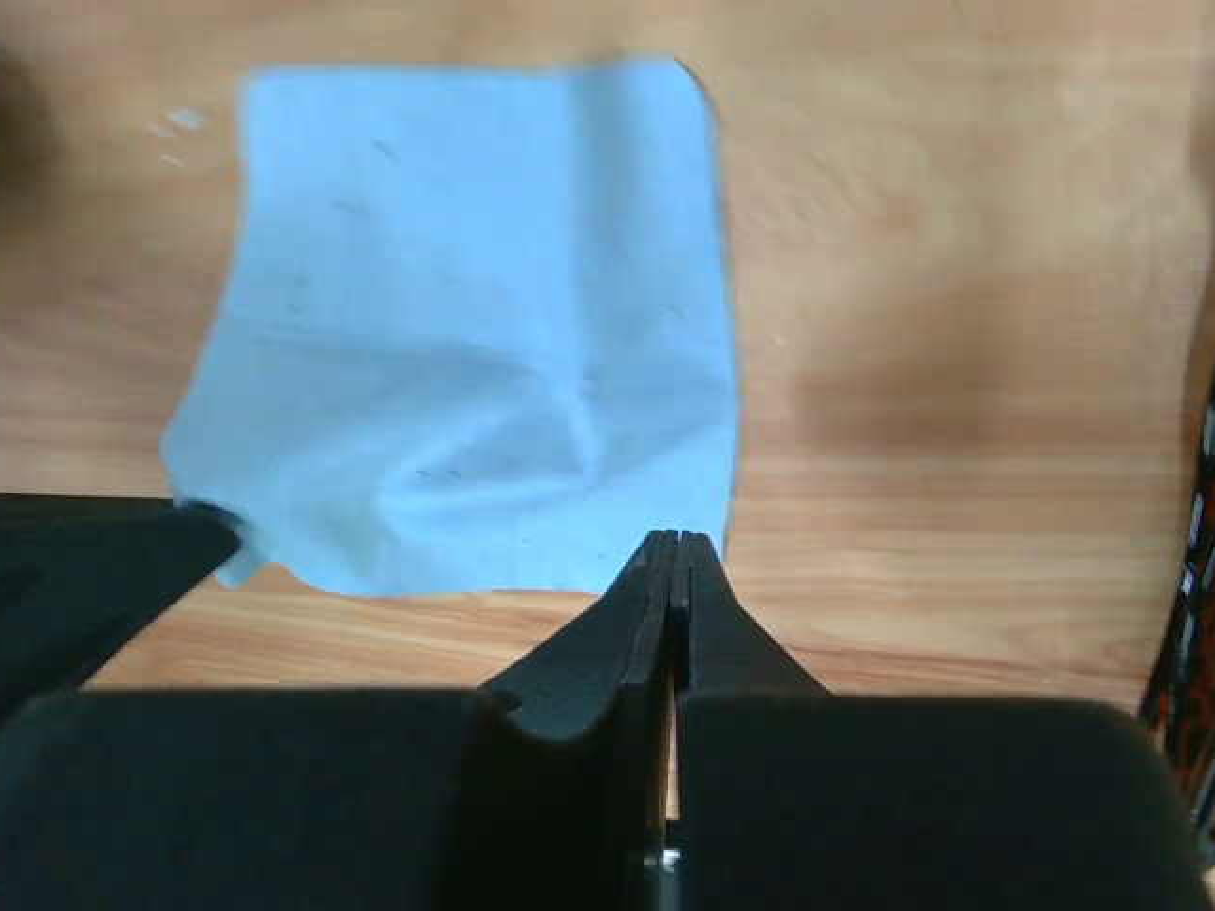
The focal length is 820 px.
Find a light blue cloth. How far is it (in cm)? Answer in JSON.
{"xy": [454, 418], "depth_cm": 20.5}
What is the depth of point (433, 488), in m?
0.211
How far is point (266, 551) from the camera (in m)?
0.200
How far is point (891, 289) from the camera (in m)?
0.165
